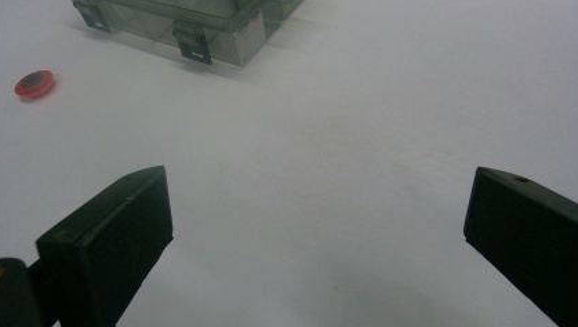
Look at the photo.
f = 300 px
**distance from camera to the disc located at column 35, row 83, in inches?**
9.2

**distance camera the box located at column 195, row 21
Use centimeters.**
20.8

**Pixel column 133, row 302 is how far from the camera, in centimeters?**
14.4

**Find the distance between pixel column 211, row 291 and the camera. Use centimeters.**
14.4

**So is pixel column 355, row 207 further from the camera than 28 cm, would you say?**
no

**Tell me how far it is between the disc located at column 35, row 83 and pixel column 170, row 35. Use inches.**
4.4

